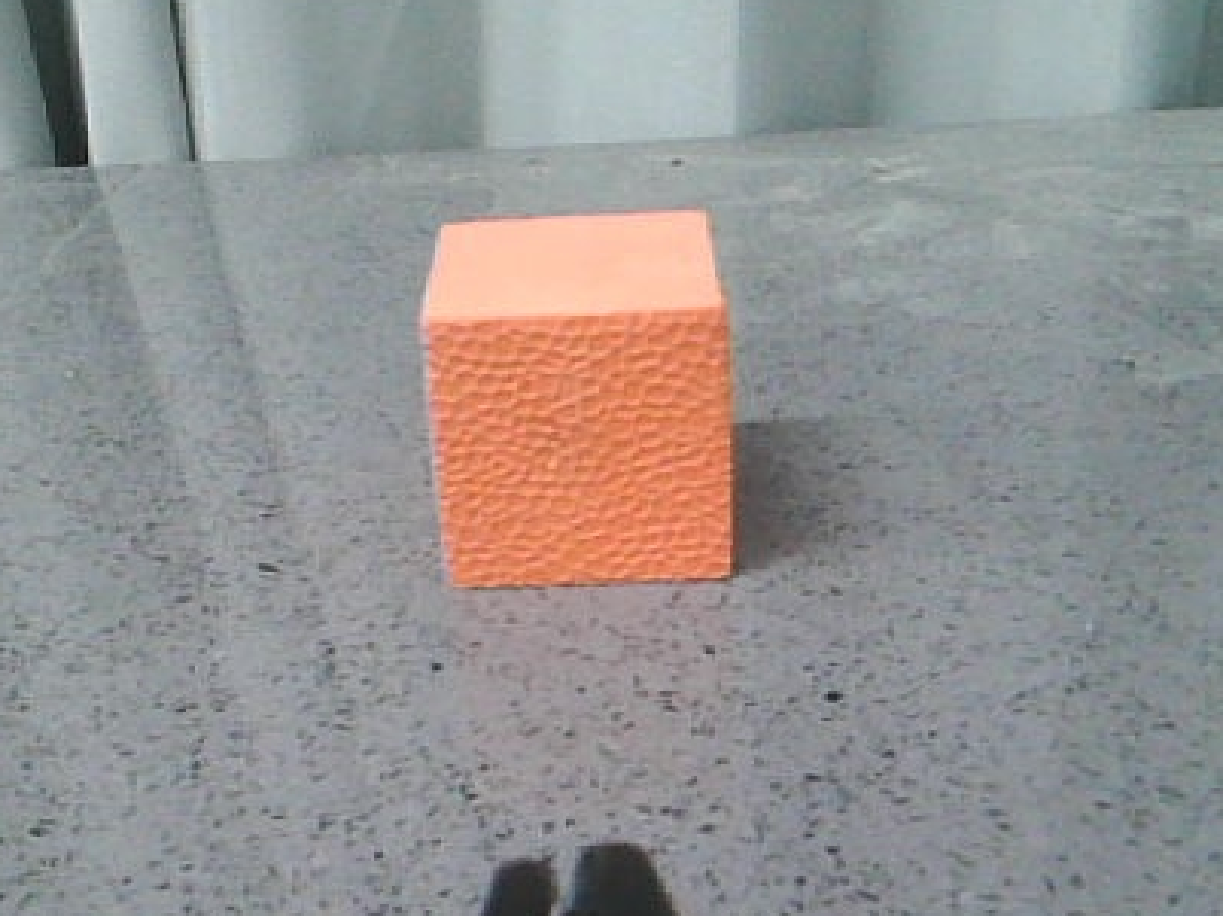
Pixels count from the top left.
Need depth of the orange cube seen at column 579, row 433 from the camera.
A) 2.6 inches
B) 5.5 inches
C) 11.5 inches
C
Looking at the orange cube seen at column 579, row 433, how wide is it?
A) 2.3 inches
B) 3.7 inches
C) 1.4 inches
A
